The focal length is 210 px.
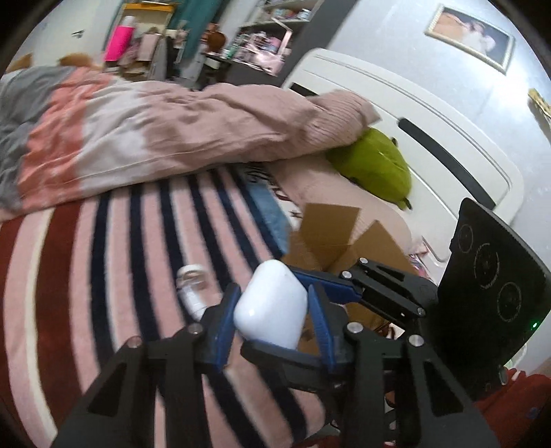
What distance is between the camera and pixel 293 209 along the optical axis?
22.40 inches

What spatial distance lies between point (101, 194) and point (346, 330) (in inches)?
18.40

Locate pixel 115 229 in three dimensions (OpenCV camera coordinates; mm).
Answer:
(-276, -7, 293)

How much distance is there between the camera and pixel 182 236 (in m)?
0.356

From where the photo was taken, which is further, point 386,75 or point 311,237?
point 386,75

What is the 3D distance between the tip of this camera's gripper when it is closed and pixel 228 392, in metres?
0.197

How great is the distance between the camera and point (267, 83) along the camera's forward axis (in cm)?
116.7

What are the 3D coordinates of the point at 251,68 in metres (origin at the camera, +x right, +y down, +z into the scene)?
(-0.147, -1.066, 1.052)

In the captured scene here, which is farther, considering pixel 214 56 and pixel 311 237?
pixel 214 56

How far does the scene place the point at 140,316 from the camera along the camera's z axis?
0.747ft

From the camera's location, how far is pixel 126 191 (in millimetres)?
360

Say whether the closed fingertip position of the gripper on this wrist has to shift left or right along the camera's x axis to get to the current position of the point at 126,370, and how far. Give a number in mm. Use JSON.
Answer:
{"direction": "left", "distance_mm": 52}

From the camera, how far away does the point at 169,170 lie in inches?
15.35

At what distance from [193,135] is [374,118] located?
0.601 m

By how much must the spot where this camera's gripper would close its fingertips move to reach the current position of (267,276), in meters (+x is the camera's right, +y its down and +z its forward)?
(-0.003, -0.012, -0.022)

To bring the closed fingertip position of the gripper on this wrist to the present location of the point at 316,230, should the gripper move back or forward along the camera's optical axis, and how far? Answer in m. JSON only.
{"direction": "forward", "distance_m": 0.172}

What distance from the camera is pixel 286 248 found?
454 millimetres

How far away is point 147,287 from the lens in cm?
26.1

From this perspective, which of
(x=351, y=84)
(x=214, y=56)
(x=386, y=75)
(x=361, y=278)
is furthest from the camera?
(x=214, y=56)

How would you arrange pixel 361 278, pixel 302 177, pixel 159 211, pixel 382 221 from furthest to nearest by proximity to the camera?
pixel 302 177, pixel 382 221, pixel 159 211, pixel 361 278

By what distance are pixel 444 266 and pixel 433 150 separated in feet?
1.447

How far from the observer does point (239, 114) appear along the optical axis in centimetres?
44.3

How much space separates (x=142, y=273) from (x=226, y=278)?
140 mm

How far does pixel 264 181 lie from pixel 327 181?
0.189 m

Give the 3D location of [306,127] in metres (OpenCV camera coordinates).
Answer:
(0.092, -0.299, 0.542)

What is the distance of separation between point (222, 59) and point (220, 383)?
66.89 inches

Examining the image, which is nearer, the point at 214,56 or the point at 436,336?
the point at 436,336
